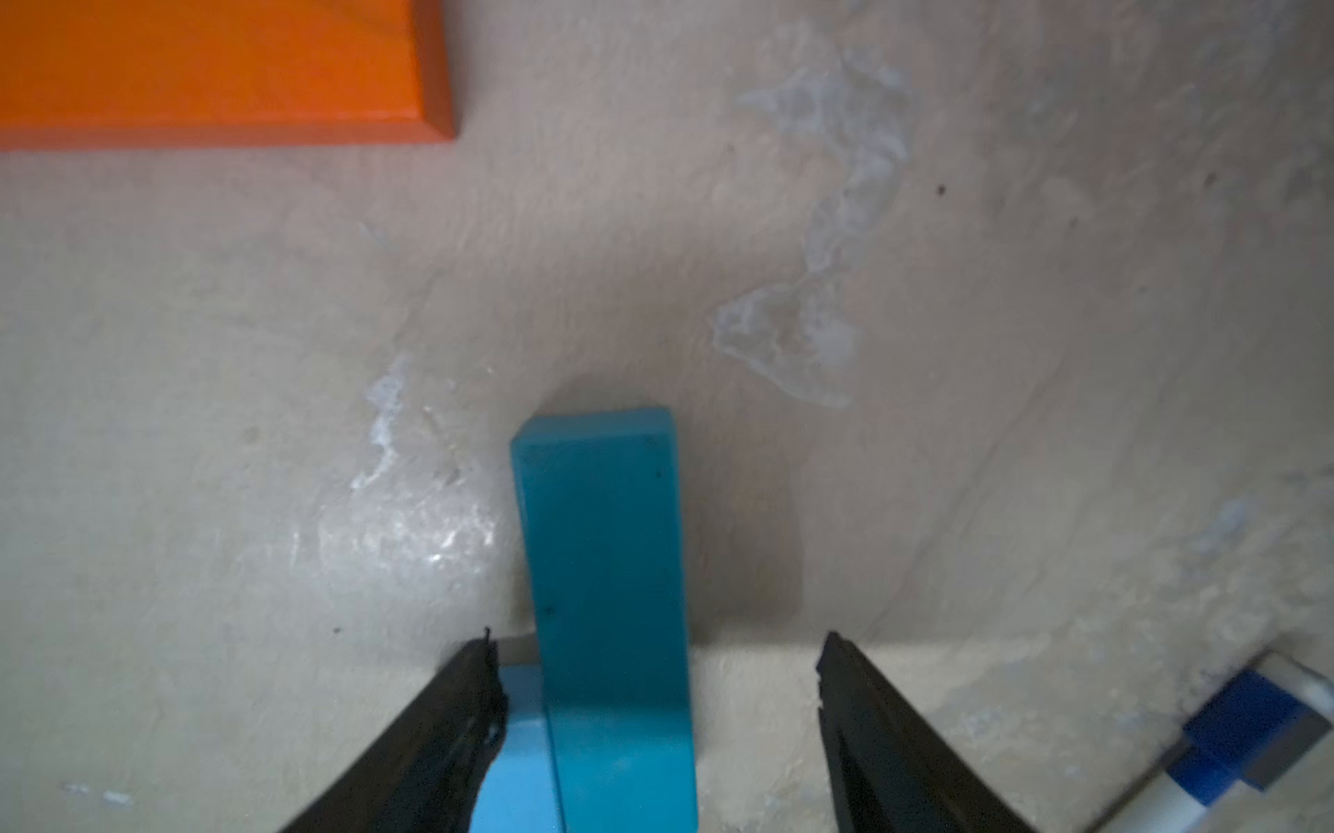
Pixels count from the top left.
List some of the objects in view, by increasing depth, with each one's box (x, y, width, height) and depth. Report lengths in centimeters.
teal rectangular block: [511, 408, 187, 425], 8.3 cm
light blue block: [470, 665, 92, 168], 9.9 cm

